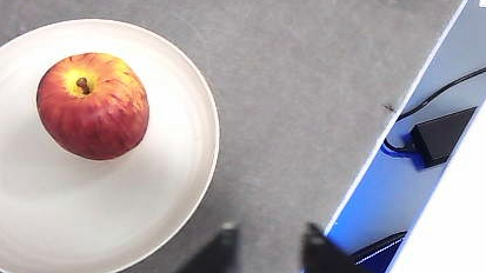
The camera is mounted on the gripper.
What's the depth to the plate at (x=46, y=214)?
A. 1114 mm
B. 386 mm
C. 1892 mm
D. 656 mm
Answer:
B.
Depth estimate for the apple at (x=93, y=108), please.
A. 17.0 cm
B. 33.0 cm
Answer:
B.
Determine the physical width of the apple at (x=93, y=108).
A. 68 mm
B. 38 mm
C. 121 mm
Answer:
A.
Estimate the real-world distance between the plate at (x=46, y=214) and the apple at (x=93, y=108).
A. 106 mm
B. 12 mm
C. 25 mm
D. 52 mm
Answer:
A.
